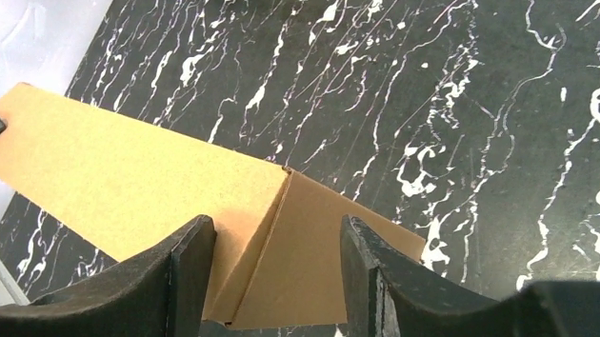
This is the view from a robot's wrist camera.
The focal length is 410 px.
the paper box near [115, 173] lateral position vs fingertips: left 7.7 cm
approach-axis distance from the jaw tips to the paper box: 4.4 cm
